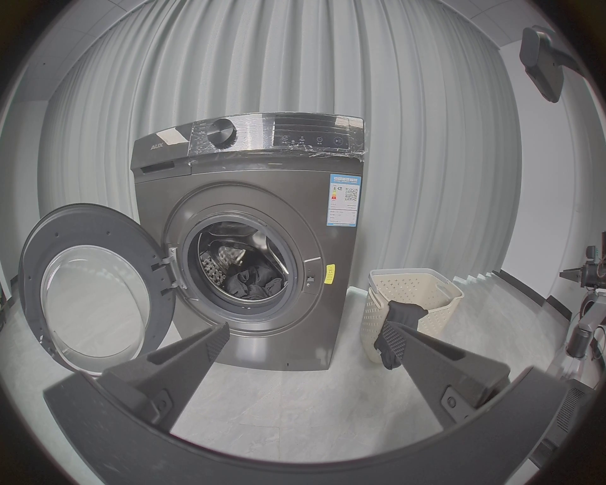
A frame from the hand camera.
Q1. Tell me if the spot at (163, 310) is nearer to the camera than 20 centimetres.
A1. No.

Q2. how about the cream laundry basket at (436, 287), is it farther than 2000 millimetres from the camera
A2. No.

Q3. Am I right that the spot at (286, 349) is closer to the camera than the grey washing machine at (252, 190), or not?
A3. No.

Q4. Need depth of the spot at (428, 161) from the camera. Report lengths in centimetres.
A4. 81.3

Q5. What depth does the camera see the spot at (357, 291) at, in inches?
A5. 43.1

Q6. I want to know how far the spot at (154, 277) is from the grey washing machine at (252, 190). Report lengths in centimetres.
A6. 34.0

